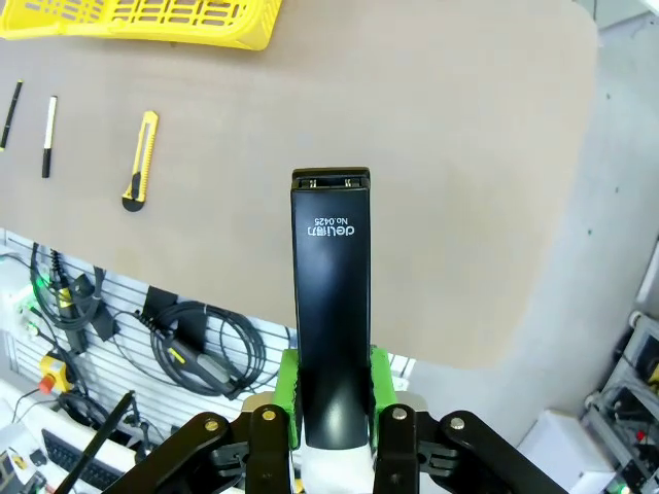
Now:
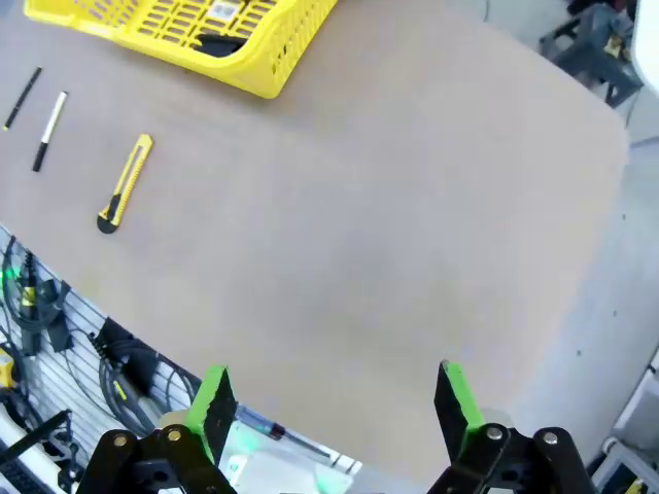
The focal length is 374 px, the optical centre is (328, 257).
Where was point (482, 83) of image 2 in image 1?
out of view
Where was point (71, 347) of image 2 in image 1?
[118, 331]
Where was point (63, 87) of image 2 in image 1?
[51, 93]
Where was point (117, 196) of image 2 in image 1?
[137, 174]
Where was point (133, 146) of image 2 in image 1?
[140, 125]
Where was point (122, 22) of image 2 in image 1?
[94, 16]
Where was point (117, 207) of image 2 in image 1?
[140, 184]
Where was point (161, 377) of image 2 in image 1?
[212, 331]
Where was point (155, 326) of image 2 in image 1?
[203, 282]
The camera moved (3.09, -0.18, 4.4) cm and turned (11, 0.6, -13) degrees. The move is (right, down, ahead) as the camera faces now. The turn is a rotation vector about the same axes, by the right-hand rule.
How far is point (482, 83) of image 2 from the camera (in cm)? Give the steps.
Match in image 1: out of view, so can't triangulate
Estimated depth: about 40.3 cm
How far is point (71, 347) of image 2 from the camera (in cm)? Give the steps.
Match in image 1: (118, 331)
Lens distortion: too large to triangulate
Estimated depth: about 63.5 cm
